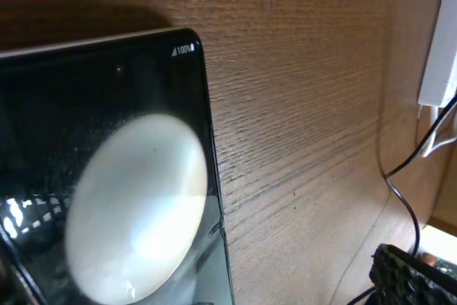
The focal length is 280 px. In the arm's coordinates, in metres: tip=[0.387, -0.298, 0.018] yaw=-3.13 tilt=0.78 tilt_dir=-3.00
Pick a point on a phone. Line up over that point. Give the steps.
Phone: pixel (99, 175)
Where the gripper would land: (204, 229)
Error right in the picture ≈ -0.034 m
Error up in the picture ≈ 0.035 m
Picture right, in the arm's axes = (cos(yaw), sin(yaw)) = (cos(-3.13), sin(-3.13)) = (-1.000, -0.012)
Picture up, in the arm's axes = (-sin(yaw), cos(yaw)) = (0.012, -1.000)
Move = error right × picture right + error up × picture up = -0.034 × (-1.000, -0.012) + 0.035 × (0.012, -1.000) = (0.034, -0.035) m
Goal = tip + move = (0.387, -0.298) + (0.034, -0.035) = (0.421, -0.333) m
Length of the move = √(0.034² + (-0.035)²) = 0.049 m
Lined up before the move (within 0.02 m)? 0.049 ≥ 0.02, so no
